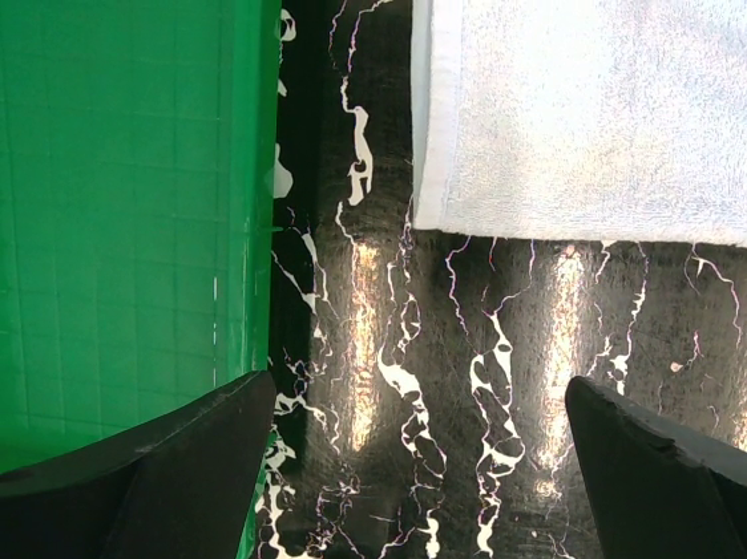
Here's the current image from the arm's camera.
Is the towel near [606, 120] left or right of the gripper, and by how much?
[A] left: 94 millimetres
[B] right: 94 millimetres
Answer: B
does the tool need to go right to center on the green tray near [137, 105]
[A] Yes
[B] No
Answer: B
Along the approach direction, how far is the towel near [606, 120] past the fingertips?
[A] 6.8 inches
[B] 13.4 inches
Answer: A
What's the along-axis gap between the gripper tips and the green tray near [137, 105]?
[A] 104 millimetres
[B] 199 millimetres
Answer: B
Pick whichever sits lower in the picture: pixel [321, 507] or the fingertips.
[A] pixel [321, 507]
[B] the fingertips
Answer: A
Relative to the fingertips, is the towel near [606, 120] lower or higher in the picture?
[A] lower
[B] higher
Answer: B
